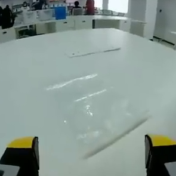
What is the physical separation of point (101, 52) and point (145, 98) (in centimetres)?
35.4

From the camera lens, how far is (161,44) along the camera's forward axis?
833mm

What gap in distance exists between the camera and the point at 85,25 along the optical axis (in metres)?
2.480

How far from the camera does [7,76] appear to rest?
0.402 meters

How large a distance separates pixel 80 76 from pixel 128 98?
0.167 m

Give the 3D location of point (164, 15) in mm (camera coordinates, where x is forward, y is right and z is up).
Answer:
(3851, 3179, 2936)

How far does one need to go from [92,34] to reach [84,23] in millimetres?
1776

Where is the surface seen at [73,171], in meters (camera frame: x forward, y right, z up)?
(0.173, -0.024, -0.135)

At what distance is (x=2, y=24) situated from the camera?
1.760m

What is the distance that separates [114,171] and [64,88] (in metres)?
0.254

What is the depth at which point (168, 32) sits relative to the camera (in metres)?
4.030

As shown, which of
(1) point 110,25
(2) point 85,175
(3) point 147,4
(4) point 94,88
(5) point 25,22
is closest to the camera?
(2) point 85,175

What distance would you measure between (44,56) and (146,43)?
711 mm

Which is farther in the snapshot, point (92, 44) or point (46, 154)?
point (92, 44)

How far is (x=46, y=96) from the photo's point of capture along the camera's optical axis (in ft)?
1.066

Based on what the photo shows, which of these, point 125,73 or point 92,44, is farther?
point 92,44

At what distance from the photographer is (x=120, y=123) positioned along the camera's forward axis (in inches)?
10.08

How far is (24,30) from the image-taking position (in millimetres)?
3506

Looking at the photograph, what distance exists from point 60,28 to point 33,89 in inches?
89.25

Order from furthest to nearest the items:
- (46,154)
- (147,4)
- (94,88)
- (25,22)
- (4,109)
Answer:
1. (147,4)
2. (25,22)
3. (94,88)
4. (4,109)
5. (46,154)

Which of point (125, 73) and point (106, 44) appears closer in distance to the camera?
point (125, 73)

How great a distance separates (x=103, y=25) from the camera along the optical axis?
118.10 inches

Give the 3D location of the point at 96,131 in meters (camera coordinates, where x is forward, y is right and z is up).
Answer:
(0.243, 0.018, -0.086)
